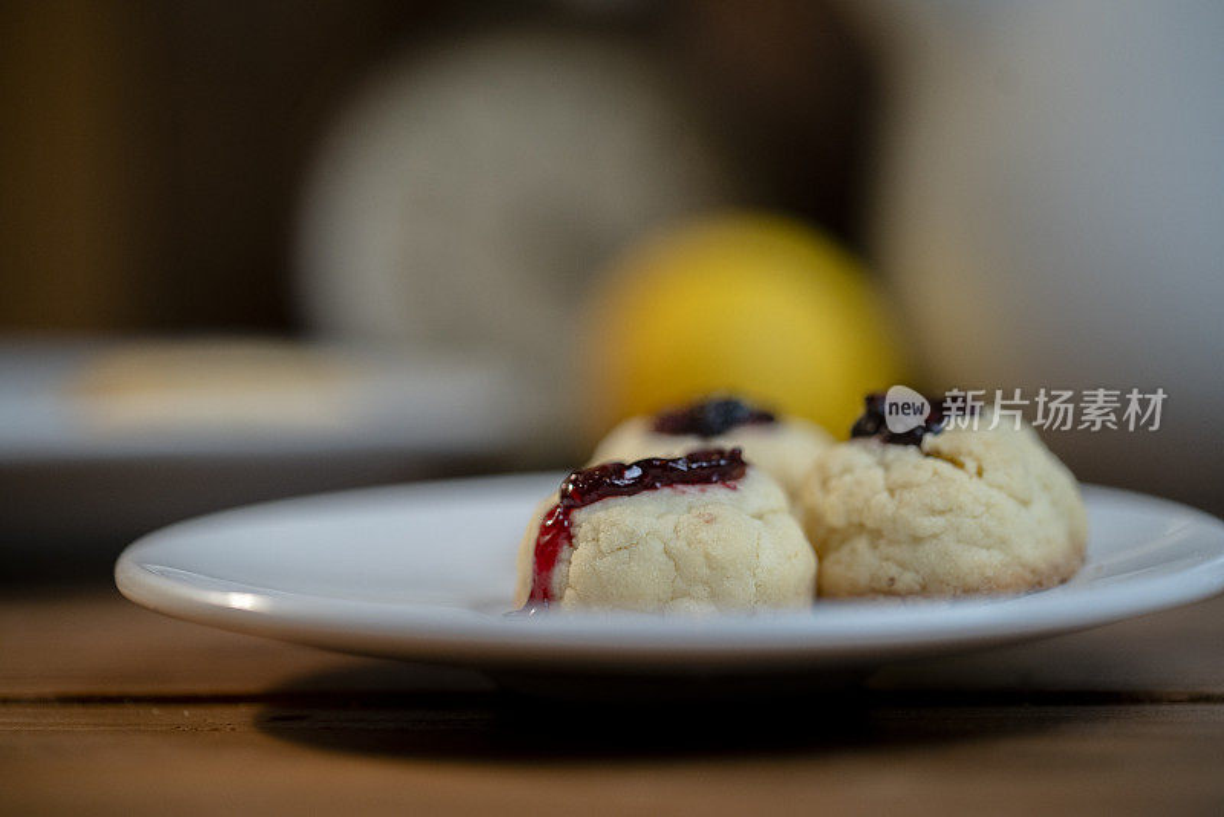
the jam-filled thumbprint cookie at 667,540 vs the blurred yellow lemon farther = the blurred yellow lemon
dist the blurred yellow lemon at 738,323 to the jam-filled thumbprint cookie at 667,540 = 25.6 cm
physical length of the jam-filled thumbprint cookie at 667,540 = 3.7 cm
